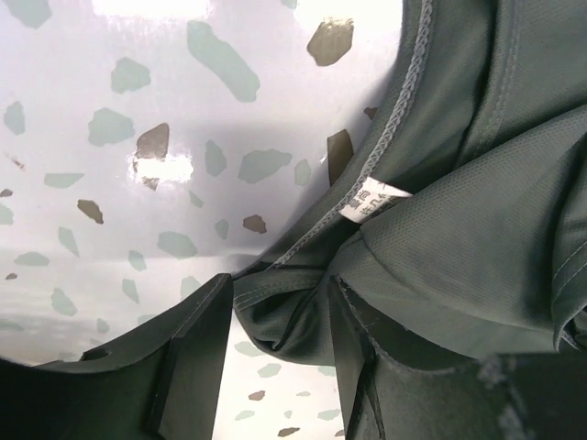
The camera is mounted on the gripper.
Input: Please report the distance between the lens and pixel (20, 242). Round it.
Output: About 15 centimetres
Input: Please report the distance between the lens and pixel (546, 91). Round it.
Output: About 14 centimetres
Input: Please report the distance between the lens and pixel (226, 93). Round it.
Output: About 13 centimetres
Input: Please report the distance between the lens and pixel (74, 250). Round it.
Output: About 15 centimetres
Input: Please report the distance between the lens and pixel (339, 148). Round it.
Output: About 14 centimetres
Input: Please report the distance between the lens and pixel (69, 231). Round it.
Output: About 15 centimetres
